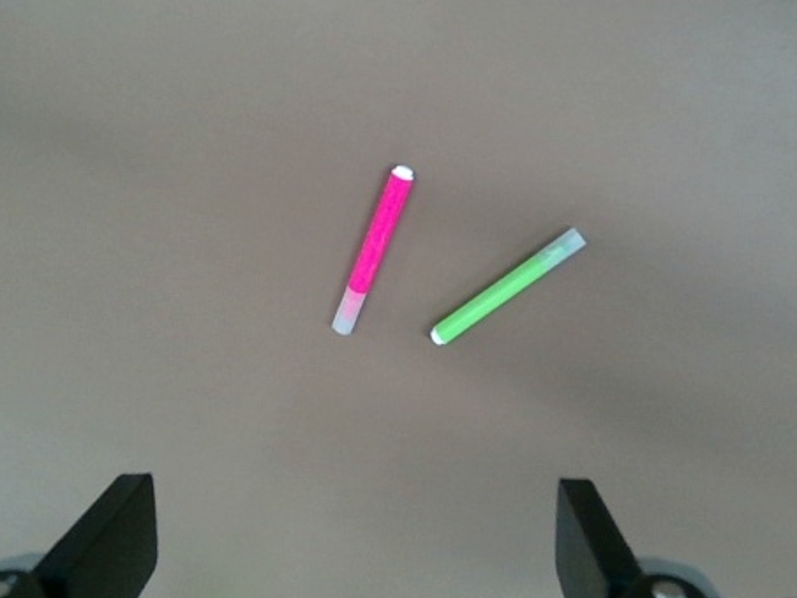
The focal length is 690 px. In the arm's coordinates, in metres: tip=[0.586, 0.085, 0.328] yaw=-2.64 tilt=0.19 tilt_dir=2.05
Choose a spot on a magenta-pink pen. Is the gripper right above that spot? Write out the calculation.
Magenta-pink pen: at (395, 191)
Where the gripper would land: (390, 191)
Error right in the picture ≈ 0.004 m
Error up in the picture ≈ 0.000 m
Picture right, in the arm's axes = (cos(yaw), sin(yaw)) = (cos(-2.64), sin(-2.64)) = (-0.877, -0.481)
Picture up, in the arm's axes = (-sin(yaw), cos(yaw)) = (0.481, -0.877)
Move = error right * picture right + error up * picture up = 0.004 * (-0.877, -0.481) + 0.000 * (0.481, -0.877) = (-0.004, -0.002) m
New position = tip + move = (0.586, 0.085) + (-0.004, -0.002) = (0.582, 0.083) m
Length of the move = sqrt((-0.004)^2 + (-0.002)^2) = 0.004 m
Lined up (within 0.02 m)? 0.004 < 0.02, so yes
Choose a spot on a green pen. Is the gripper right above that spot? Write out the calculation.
Green pen: at (568, 242)
Where the gripper would land: (390, 191)
Error right in the picture ≈ 0.126 m
Error up in the picture ≈ -0.039 m
Picture right, in the arm's axes = (cos(yaw), sin(yaw)) = (cos(-2.64), sin(-2.64)) = (-0.877, -0.481)
Picture up, in the arm's axes = (-sin(yaw), cos(yaw)) = (0.481, -0.877)
Move = error right * picture right + error up * picture up = 0.126 * (-0.877, -0.481) + (-0.039) * (0.481, -0.877) = (-0.129, -0.026) m
New position = tip + move = (0.586, 0.085) + (-0.129, -0.026) = (0.457, 0.059) m
Length of the move = sqrt((-0.129)^2 + (-0.026)^2) = 0.132 m
Lined up (within 0.02 m)? 0.132 >= 0.02, so no
